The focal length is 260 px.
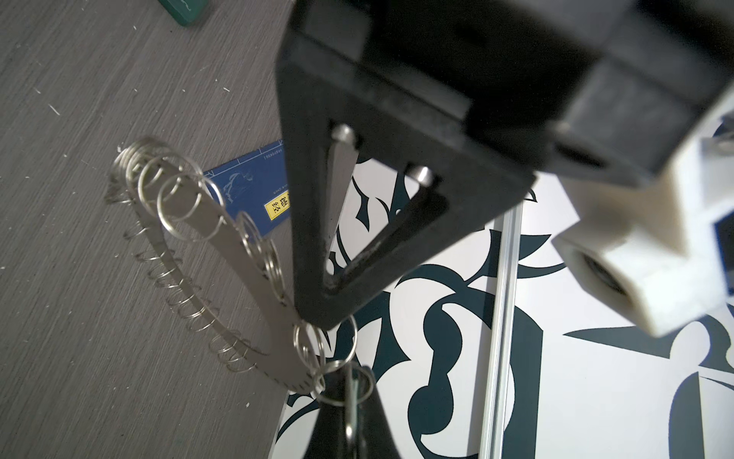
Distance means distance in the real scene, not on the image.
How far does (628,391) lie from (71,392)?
72.2 cm

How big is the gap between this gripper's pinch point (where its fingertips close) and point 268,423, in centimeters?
59.4

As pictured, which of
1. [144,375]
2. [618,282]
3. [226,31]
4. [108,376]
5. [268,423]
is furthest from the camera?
[268,423]

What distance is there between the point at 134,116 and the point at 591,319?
2.344 feet

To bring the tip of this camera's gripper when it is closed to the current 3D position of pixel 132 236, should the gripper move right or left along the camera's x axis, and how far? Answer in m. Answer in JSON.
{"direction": "left", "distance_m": 0.273}

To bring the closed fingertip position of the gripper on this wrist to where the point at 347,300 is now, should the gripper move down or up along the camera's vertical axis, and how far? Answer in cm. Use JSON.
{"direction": "up", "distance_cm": 2.8}

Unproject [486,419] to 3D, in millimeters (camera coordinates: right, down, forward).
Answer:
(216, 279, 408)

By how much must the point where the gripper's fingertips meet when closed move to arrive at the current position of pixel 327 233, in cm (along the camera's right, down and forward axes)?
(-0.7, -5.0, -0.9)

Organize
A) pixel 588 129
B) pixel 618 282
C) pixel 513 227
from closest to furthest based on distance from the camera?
1. pixel 588 129
2. pixel 618 282
3. pixel 513 227

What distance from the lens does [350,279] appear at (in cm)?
8.9

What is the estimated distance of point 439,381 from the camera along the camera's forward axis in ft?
1.604

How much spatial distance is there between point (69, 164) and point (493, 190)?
0.407m

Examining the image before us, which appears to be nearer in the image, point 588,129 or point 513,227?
point 588,129

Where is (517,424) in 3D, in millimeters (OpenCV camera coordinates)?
(269, 289, 412)

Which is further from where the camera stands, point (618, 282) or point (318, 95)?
point (618, 282)

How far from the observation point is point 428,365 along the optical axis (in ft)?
1.664

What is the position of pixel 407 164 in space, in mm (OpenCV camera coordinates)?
(14, -16, 66)

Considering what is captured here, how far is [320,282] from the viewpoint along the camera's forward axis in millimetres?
91

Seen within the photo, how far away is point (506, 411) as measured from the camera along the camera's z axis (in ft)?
1.390

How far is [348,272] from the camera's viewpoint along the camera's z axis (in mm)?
91

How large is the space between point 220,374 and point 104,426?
0.150 m

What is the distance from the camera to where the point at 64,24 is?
0.878 feet

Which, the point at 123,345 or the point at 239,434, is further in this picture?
the point at 239,434

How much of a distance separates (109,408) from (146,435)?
0.071 m

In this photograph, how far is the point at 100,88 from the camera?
0.962 ft

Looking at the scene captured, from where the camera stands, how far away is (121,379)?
33.1 cm
